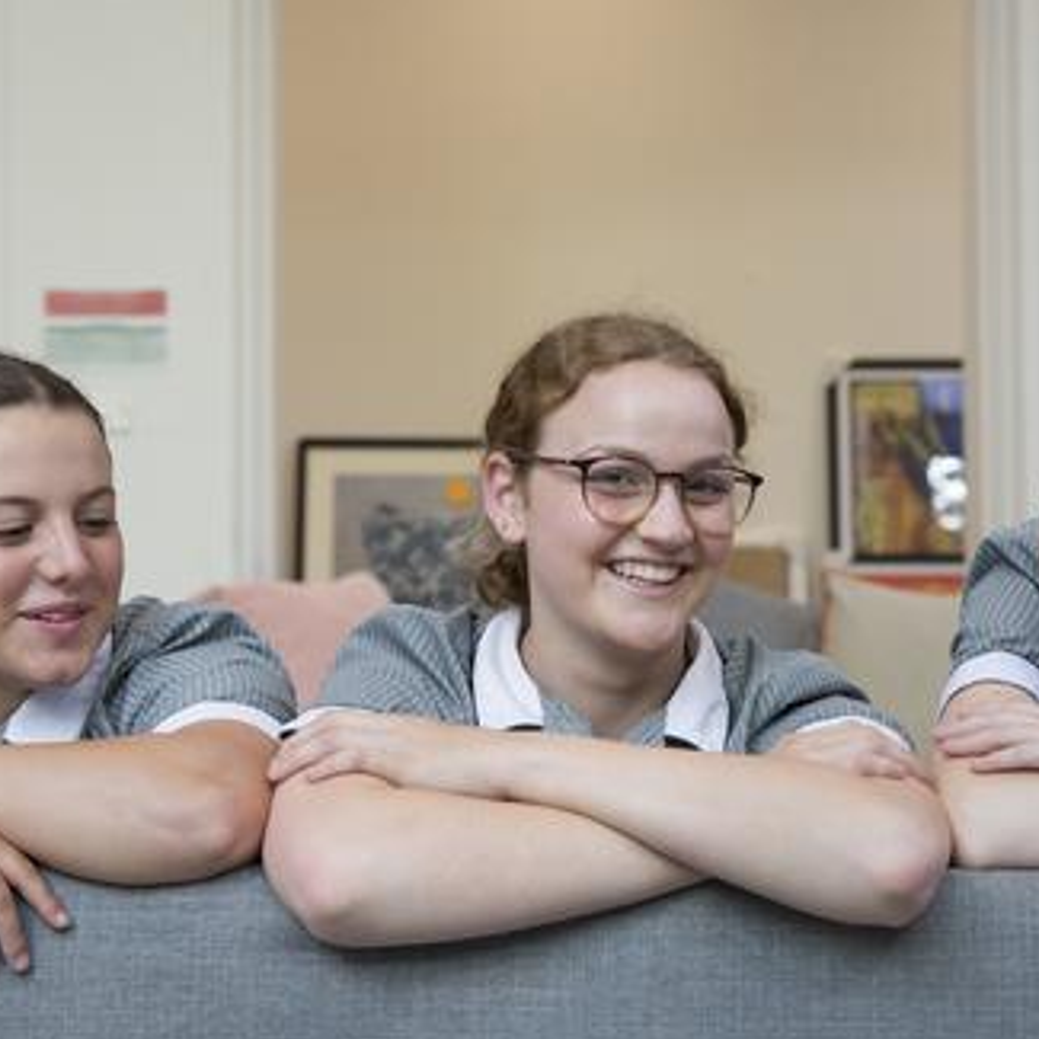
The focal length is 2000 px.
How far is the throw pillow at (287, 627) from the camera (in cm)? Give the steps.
Endpoints: (201, 592), (312, 702)
Real size ~ 25.8 cm
Size in pixels = sqrt((312 - 201)**2 + (702 - 592)**2) = 156 px
Distance from the camera = focal length * real size / size in pixels = 2000 * 25.8 / 156 = 330.8 cm
